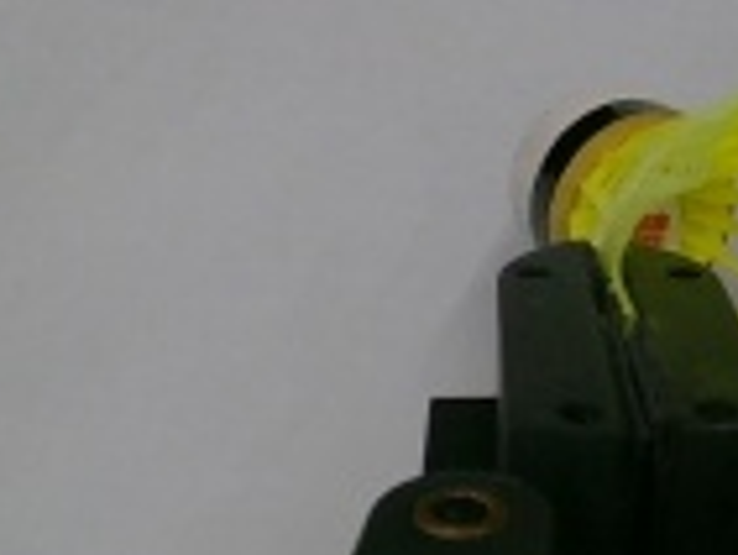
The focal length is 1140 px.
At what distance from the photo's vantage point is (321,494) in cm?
16.5

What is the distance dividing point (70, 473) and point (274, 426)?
0.033 metres

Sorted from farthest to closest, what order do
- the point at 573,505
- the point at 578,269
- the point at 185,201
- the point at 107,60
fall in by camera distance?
1. the point at 107,60
2. the point at 185,201
3. the point at 578,269
4. the point at 573,505

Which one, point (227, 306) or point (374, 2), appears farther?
point (374, 2)

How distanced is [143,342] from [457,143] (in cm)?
6.3

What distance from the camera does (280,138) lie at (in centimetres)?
21.1

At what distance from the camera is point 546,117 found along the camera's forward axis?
7.70 inches

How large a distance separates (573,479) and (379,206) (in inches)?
4.61

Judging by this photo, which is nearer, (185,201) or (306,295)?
(306,295)

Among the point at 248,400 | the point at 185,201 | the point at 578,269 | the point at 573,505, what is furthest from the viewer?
the point at 185,201

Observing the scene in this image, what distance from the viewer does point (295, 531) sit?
0.163 m

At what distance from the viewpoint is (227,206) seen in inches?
8.06

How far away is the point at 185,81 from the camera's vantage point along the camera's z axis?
22.9 cm

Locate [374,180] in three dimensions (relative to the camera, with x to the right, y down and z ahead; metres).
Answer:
(0.002, -0.017, 0.199)

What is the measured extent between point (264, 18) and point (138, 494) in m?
0.104

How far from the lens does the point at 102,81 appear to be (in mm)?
235

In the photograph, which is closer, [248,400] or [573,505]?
[573,505]

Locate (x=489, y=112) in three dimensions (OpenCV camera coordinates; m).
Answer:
(0.022, -0.029, 0.201)

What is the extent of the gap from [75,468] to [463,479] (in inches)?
4.54

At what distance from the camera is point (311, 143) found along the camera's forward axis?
0.684ft

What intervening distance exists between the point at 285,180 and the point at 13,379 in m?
0.056

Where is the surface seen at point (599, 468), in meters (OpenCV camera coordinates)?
(0.017, 0.014, 0.081)

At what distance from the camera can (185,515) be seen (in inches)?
6.68
